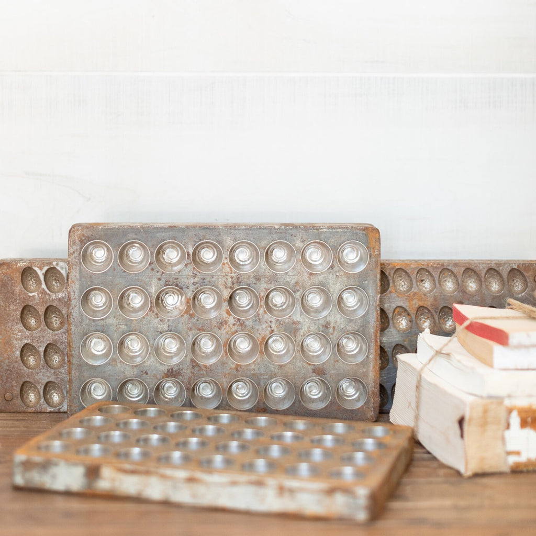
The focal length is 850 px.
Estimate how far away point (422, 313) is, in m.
0.84
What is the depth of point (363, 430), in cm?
71.2
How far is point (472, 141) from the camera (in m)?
0.88
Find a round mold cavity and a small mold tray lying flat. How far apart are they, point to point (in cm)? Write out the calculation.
Round mold cavity: at (134, 454), depth: about 64.7 cm
Small mold tray lying flat: at (220, 461), depth: about 63.5 cm
Gap in the image plane: about 6.6 cm
Depth gap = 64.7 - 63.5 = 1.2 cm
Distance = sqrt(gap in the image plane^2 + depth gap^2) = sqrt(6.6^2 + 1.2^2) = 6.7 cm
